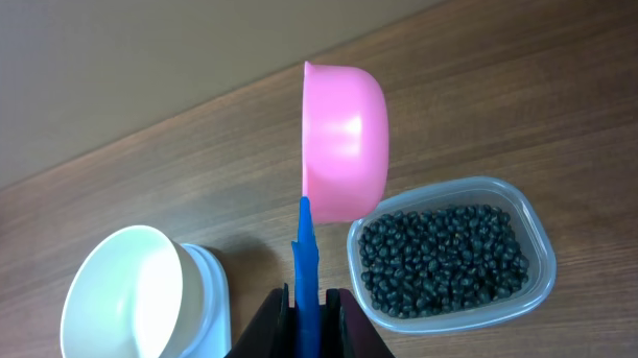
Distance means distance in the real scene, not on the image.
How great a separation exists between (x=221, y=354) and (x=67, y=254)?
1.242ft

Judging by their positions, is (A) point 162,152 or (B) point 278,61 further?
(A) point 162,152

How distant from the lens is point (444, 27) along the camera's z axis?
46.6cm

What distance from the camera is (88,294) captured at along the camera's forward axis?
392 millimetres

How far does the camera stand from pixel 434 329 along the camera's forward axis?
0.272 metres

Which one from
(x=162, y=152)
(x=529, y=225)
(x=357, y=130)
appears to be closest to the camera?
(x=357, y=130)

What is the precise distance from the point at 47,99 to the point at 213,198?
12.55 inches

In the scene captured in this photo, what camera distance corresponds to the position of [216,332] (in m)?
0.385

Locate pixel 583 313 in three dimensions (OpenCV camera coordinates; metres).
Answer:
(0.231, 0.118, 0.298)

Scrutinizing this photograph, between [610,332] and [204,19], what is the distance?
0.551 meters

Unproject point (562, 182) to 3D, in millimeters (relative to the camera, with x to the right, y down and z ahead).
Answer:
(245, 3, 343)

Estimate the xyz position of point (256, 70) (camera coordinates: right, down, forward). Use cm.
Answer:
(-10.1, -17.5, 54.4)

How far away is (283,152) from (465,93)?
248mm

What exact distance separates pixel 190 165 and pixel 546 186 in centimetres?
47.8

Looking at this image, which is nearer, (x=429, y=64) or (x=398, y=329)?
(x=398, y=329)

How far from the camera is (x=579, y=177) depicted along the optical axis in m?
0.339

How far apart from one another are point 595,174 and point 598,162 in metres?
0.014

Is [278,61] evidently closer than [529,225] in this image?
No

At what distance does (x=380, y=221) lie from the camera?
12.79 inches

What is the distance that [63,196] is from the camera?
62.8cm

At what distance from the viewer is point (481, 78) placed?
1.371ft

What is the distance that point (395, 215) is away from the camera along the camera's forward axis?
0.325m

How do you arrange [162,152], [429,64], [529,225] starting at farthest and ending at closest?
[162,152] > [429,64] > [529,225]
